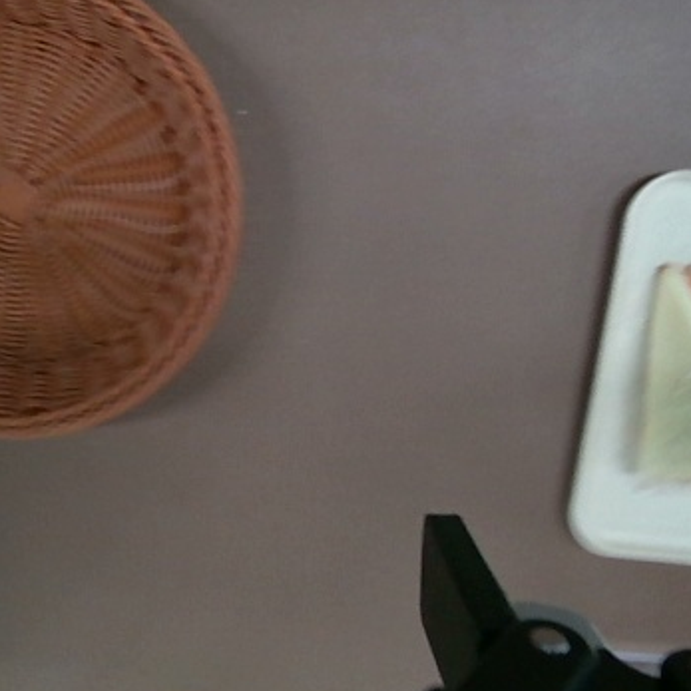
Query: Depth to the basket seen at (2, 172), please.
Result: 49.5cm
Query: In the wrist view, how should the gripper be shifted to sit in line with the basket?
Result: left 15.0cm and up 6.3cm
